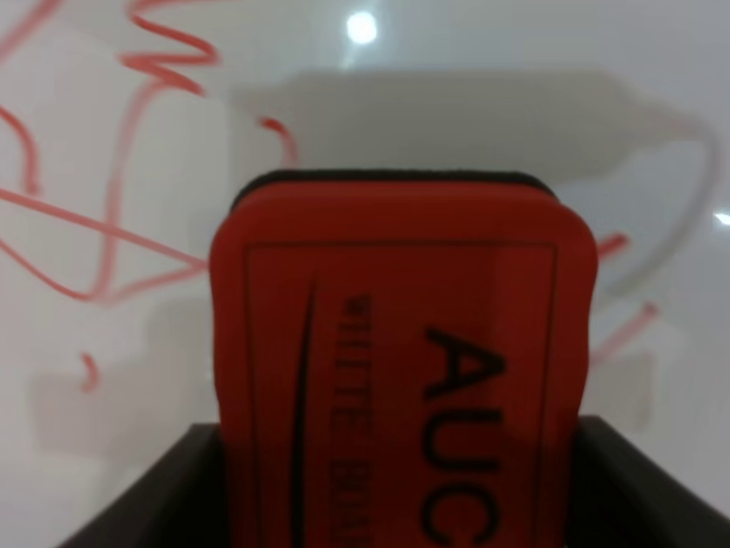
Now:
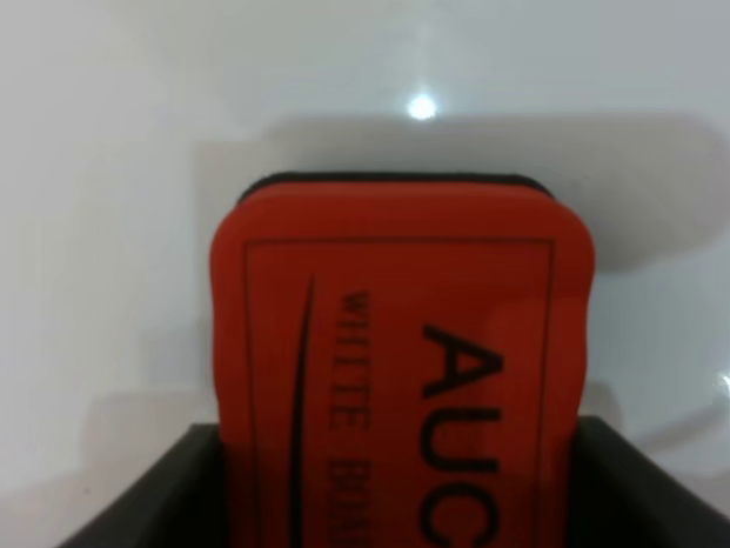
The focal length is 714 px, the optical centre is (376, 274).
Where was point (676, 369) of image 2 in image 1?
hidden
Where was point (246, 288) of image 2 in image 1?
moved
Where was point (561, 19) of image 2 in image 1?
out of view
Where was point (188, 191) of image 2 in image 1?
out of view
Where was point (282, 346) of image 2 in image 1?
moved
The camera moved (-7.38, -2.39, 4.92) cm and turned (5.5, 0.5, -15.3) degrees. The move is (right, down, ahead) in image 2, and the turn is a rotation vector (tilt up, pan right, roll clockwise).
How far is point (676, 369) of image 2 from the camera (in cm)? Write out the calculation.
Same point in image 1: hidden, so can't triangulate
Estimated depth ≈ 15.1 cm
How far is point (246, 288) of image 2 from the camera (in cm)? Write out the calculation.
Same point in image 1: it moved, so can't triangulate
Estimated depth ≈ 10.5 cm
